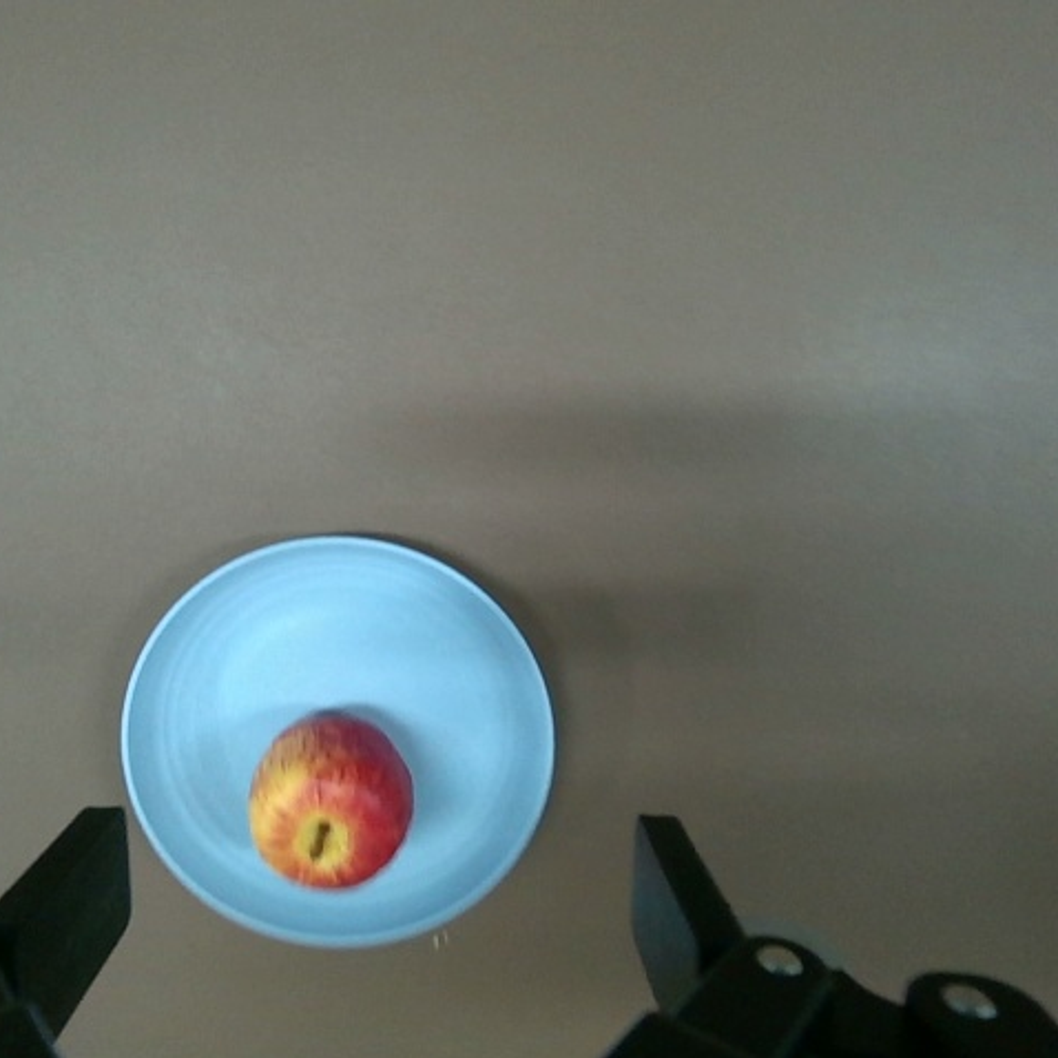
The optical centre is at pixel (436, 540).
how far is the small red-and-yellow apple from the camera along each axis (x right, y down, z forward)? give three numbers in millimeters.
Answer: (-43, 105, 360)
